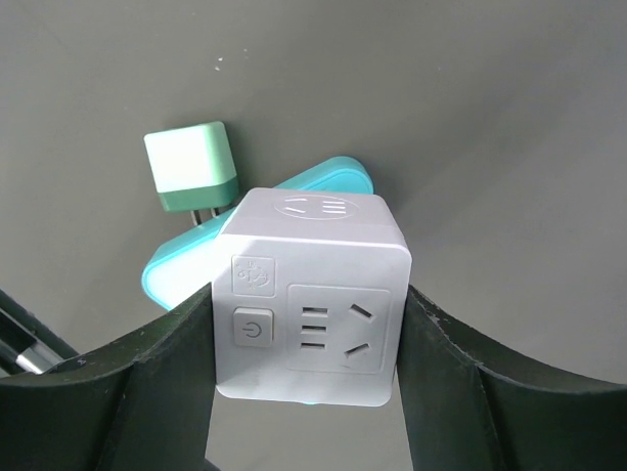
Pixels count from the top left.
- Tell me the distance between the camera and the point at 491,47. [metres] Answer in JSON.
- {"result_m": 0.199}
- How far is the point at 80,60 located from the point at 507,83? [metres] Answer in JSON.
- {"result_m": 0.239}
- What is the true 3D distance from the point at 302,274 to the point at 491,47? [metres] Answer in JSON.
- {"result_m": 0.164}
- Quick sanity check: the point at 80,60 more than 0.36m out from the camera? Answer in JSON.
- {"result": false}
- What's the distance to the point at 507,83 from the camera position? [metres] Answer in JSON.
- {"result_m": 0.203}
